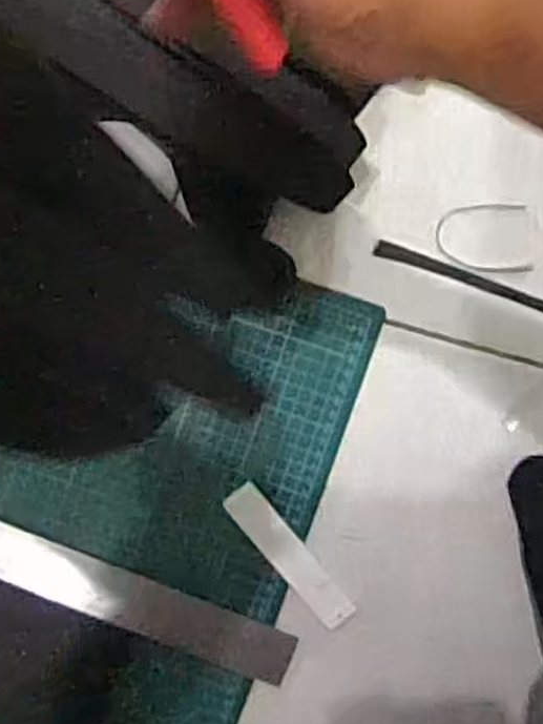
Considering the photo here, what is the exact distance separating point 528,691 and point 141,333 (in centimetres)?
36.2

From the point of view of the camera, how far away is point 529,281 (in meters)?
0.57

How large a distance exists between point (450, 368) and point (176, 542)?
226 millimetres

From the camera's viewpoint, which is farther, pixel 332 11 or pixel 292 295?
pixel 292 295

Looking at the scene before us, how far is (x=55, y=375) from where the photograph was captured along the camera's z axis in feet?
1.90

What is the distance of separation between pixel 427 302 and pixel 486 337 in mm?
46

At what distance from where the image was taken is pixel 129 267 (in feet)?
1.85

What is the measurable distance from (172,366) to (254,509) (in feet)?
0.37

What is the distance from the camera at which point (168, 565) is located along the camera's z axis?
595 millimetres

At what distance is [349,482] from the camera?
0.58m

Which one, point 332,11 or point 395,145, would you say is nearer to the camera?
point 332,11

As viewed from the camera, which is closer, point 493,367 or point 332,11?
point 332,11

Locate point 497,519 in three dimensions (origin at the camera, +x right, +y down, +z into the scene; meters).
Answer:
(0.153, 0.107, 0.579)

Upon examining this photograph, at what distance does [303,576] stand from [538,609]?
0.523 ft

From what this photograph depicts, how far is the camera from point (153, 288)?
56.6 cm

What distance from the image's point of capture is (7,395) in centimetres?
57.8

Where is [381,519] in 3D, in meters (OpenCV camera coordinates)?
(0.076, 0.109, 0.582)

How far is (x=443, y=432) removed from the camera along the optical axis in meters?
0.58

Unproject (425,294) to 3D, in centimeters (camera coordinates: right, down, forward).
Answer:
(10.4, -4.6, 57.5)

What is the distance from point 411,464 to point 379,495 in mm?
30

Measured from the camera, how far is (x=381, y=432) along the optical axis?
58.0cm
